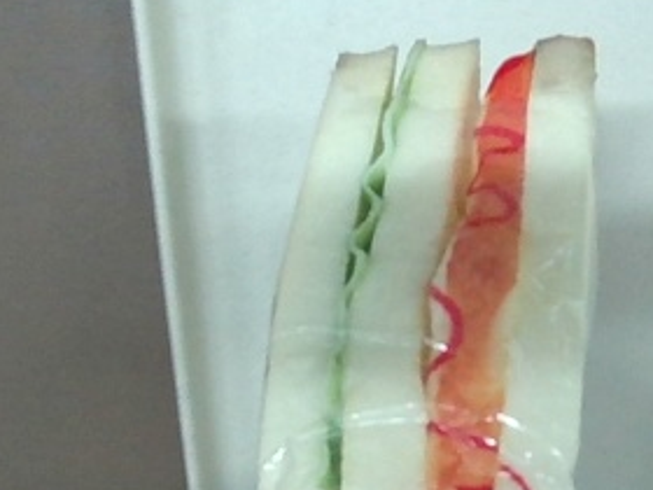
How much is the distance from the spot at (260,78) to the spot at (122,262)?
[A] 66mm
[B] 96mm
A
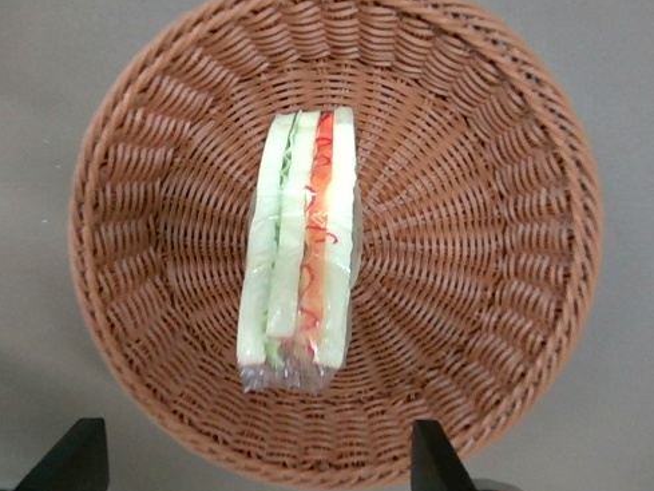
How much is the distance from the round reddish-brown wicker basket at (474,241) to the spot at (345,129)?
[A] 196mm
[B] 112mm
B
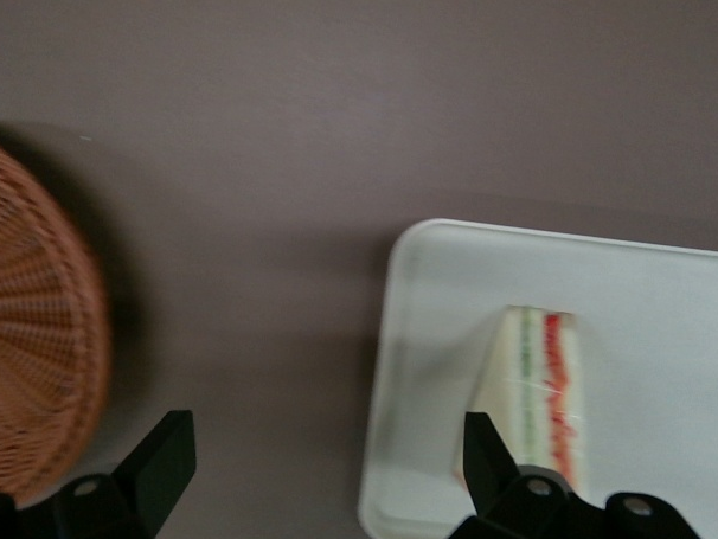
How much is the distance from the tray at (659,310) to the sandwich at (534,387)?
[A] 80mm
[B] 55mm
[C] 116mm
C
